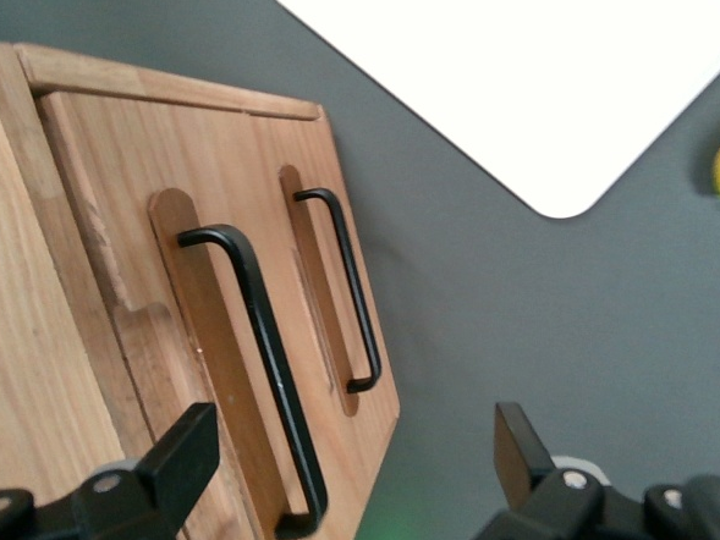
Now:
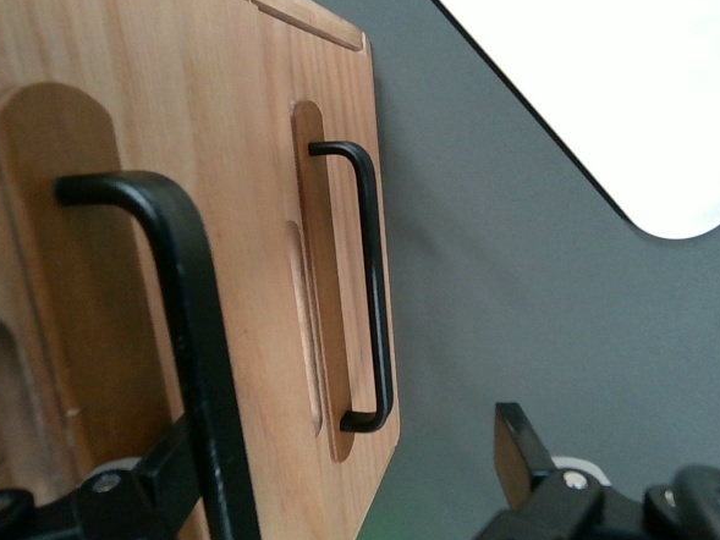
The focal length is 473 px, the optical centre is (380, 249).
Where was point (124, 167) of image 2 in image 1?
[201, 225]
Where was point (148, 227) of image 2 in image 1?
[227, 249]
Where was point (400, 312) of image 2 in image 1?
[382, 309]
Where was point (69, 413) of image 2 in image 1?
[198, 351]
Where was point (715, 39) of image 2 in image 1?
[563, 75]
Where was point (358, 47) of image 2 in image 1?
[317, 116]
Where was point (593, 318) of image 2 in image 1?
[525, 286]
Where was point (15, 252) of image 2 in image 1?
[166, 271]
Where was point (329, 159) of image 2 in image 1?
[308, 202]
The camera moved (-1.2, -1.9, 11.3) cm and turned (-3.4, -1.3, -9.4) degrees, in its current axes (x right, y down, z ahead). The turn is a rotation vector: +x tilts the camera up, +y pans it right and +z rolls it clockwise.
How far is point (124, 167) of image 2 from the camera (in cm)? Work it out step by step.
In image 1: (201, 225)
Lens distortion: small
Without the rotation = (201, 225) rotated by (3.4, 1.3, 9.4) degrees = (221, 169)
Shift in x = 221 - 124 = 97 px
Pixels from centre = 221 - 380 = -159 px
Depth = (focal length · move right - pixels from centre · move ahead) / shift = (473 · (-1.2) - (-159) · 11.3) / 97 = (-567.6 - (-1796.7)) / 97 = 1229.1 / 97 = 12.7 cm
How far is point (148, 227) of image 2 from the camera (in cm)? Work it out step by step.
In image 1: (227, 249)
Lens distortion: small
Without the rotation = (227, 249) rotated by (3.4, 1.3, 9.4) degrees = (243, 197)
Shift in x = 243 - 148 = 95 px
Pixels from centre = 243 - 380 = -137 px
Depth = (focal length · move right - pixels from centre · move ahead) / shift = (473 · (-1.2) - (-137) · 11.3) / 95 = (-567.6 - (-1548.1)) / 95 = 980.5 / 95 = 10.3 cm
